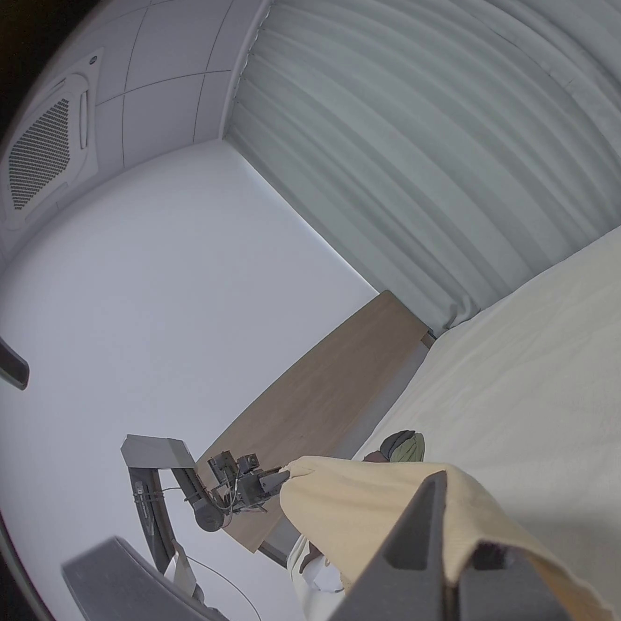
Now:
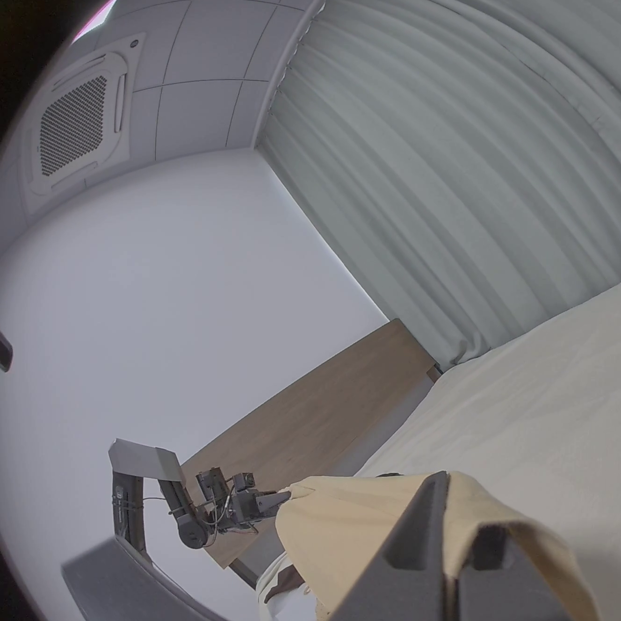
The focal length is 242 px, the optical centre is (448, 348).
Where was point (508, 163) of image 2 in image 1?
[484, 129]
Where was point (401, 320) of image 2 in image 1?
[391, 291]
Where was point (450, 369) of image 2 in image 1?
[443, 333]
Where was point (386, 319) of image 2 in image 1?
[376, 292]
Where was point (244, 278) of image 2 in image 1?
[231, 269]
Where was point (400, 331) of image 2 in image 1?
[391, 302]
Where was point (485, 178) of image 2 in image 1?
[462, 145]
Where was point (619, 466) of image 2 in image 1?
[604, 390]
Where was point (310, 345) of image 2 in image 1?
[305, 326]
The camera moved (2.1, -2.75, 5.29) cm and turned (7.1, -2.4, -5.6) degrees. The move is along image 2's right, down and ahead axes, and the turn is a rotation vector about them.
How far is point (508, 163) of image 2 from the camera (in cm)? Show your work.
In image 1: (484, 129)
Lens distortion: too large to triangulate
Depth ≈ 82.9 cm
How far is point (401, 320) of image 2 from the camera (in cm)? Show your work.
In image 1: (391, 291)
Lens distortion: small
With the camera's turn undone = (391, 291) rotated by (-7.1, 2.4, 5.6) degrees = (407, 318)
Shift in x = 407 − 401 = 6 px, too small to triangulate
Depth ≈ 154.0 cm
